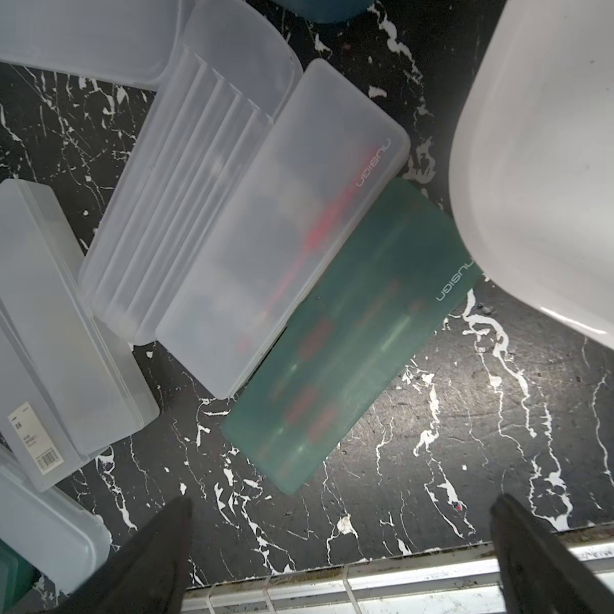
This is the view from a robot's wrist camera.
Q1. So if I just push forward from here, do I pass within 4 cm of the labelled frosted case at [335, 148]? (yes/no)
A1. No.

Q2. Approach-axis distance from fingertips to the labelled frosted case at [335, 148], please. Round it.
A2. 6 in in the pointing direction.

